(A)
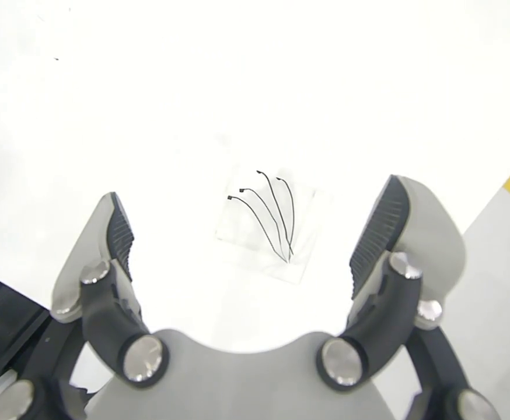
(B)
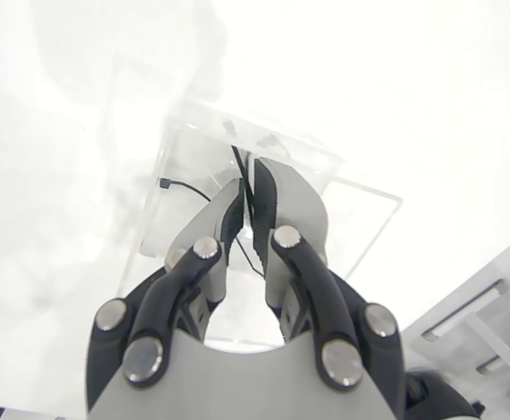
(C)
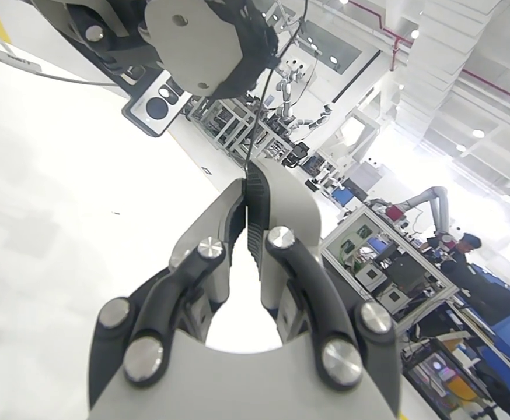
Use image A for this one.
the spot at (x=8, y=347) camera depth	59.0 centimeters
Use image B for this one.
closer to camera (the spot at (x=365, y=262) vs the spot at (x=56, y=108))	the spot at (x=56, y=108)
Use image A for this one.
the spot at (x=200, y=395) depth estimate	5.7 centimeters
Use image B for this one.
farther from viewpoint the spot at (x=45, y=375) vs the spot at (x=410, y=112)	the spot at (x=45, y=375)
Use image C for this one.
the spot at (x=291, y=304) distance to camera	8.5 centimeters
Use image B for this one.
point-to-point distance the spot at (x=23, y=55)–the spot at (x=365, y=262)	21.1 centimeters
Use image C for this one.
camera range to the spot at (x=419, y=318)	308.6 centimeters
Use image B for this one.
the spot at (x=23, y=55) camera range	8.9 centimeters
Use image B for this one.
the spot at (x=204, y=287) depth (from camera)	8.1 centimeters
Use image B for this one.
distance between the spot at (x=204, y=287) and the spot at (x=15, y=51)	11.3 centimeters
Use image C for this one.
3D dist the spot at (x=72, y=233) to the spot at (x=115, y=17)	27.2 centimeters
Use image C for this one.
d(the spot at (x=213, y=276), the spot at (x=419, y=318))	367.1 centimeters
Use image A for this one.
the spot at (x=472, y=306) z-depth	107.1 centimeters
